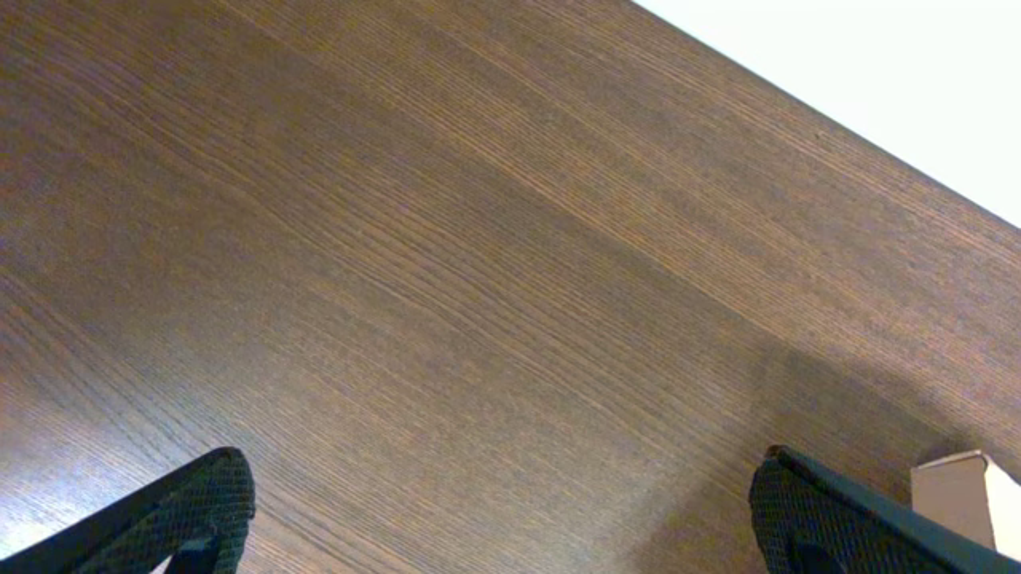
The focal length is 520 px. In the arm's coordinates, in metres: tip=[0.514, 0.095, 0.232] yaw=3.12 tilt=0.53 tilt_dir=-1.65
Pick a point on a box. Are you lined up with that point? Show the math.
Box: pixel (965, 495)
Going straight down, the gripper lands at: (497, 366)
Offset right in the picture: about 0.282 m
Offset up in the picture: about -0.071 m
Picture right, in the arm's axes = (cos(yaw), sin(yaw)) = (cos(3.12), sin(3.12)) = (-1.000, 0.022)
Picture up, in the arm's axes = (-sin(yaw), cos(yaw)) = (-0.022, -1.000)
Move = offset right * picture right + offset up * picture up = 0.282 * (-1.000, 0.022) + (-0.071) * (-0.022, -1.000) = (-0.280, 0.077) m
Target = tip + move = (0.514, 0.095) + (-0.280, 0.077) = (0.234, 0.172) m
Length of the move = sqrt((-0.280)^2 + 0.077^2) = 0.290 m
Lined up (within 0.02 m)? 0.290 >= 0.02, so no
